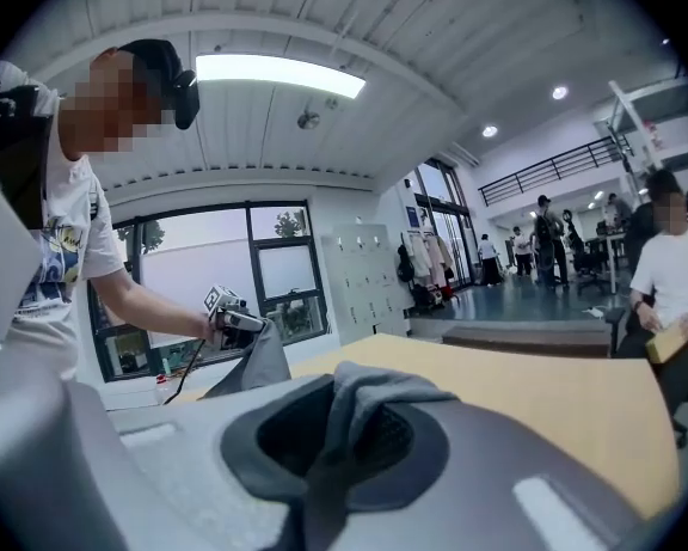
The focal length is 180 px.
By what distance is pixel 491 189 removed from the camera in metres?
5.562

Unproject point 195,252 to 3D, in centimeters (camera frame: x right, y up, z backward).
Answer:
(-207.0, 34.8, -208.8)

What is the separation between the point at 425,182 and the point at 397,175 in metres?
2.692

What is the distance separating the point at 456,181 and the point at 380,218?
5.184 metres

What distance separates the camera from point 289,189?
2538 mm

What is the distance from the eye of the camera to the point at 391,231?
10.748 feet

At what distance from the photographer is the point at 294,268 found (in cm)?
267.8

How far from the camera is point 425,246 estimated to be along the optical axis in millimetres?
3087

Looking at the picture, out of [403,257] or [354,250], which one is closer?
[354,250]

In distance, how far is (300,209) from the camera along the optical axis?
287.0 cm

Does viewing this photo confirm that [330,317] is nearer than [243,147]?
No

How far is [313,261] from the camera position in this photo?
2.804m

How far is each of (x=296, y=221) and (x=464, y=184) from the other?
6700 millimetres

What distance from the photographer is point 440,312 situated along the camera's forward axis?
2808mm

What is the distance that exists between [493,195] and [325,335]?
25.768 feet

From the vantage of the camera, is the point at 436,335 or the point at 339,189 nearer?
the point at 436,335

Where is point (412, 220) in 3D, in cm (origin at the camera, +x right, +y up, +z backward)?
(144.7, 117.2, -362.7)

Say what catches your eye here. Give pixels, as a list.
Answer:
- ceiling strip lamp (278, 75)
